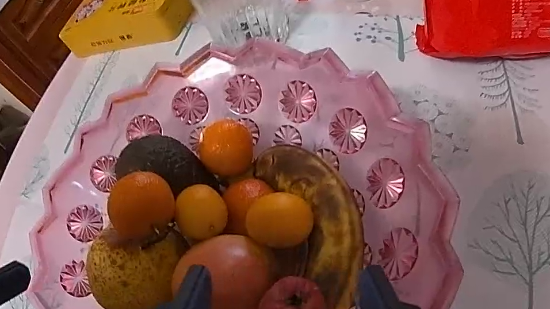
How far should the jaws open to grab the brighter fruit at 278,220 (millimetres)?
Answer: 37 millimetres
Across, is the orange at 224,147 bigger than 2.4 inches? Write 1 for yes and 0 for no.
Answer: 0
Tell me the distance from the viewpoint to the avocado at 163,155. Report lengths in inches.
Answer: 8.6 inches
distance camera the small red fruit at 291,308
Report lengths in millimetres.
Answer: 152 millimetres
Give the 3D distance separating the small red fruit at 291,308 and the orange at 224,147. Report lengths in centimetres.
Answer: 11.9 centimetres
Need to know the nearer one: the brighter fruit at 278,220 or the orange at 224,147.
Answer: the brighter fruit
